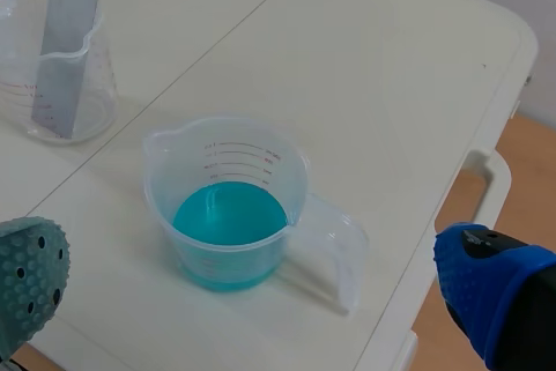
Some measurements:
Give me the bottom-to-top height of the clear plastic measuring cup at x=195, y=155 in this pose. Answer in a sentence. In this pose, the height of the clear plastic measuring cup at x=195, y=155 is 8.4 cm.
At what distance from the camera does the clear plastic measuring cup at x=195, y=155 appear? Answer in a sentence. The clear plastic measuring cup at x=195, y=155 has a depth from the camera of 29.1 cm.
